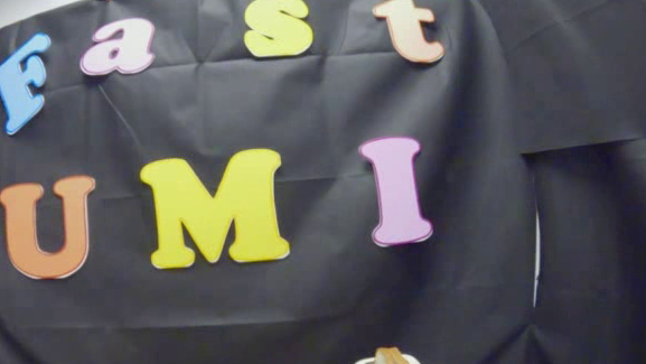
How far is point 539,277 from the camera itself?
839 mm

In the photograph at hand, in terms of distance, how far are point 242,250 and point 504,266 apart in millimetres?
672

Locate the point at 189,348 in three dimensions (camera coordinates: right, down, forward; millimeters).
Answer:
(-316, 456, 736)

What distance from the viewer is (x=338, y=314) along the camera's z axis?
0.801 metres

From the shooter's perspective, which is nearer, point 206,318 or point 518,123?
point 206,318

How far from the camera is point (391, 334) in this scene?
814 millimetres

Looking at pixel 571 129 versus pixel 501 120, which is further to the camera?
pixel 501 120

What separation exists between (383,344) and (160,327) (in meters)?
0.558

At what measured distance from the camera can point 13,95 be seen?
782 mm

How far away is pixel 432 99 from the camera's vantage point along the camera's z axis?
89.7 centimetres

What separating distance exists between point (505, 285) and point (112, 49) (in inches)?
51.48

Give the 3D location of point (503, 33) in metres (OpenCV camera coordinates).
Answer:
(0.565, -0.545, 0.914)

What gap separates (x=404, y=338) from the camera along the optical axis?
0.821m

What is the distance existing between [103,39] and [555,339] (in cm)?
159.5

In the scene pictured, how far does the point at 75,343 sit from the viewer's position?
2.255 ft

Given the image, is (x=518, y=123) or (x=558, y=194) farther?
(x=518, y=123)

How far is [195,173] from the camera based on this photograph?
0.813 meters

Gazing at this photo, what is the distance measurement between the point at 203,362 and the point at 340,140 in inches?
27.87

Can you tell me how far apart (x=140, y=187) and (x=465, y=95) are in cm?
88.3

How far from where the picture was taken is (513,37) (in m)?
0.876

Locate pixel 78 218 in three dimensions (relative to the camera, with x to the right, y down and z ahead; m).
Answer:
(-0.609, 0.086, 0.752)
